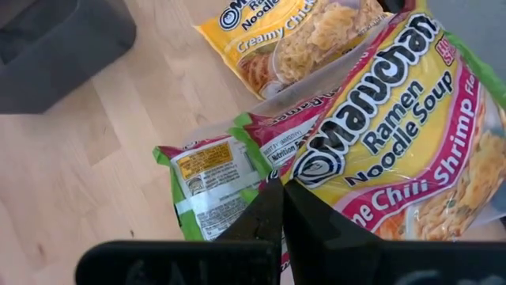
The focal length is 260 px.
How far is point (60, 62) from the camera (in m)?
0.249
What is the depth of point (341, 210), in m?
0.105
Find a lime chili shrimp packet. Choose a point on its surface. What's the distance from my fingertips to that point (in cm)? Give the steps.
Where the fingertips would meet: at (278, 187), depth ≈ 10.9 cm
Lime chili shrimp packet: at (213, 170), depth ≈ 16.9 cm
Forward = object depth - fingertip depth = 16.9 - 10.9 = 6.0 cm
Right of the fingertips ≈ -3.7 cm
Down from the fingertips ≈ -0.1 cm
Distance = √(forward² + right² + down²) = √(6.0² + (-3.7)² + (-0.1)²) = 7.0 cm
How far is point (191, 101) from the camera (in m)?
0.272
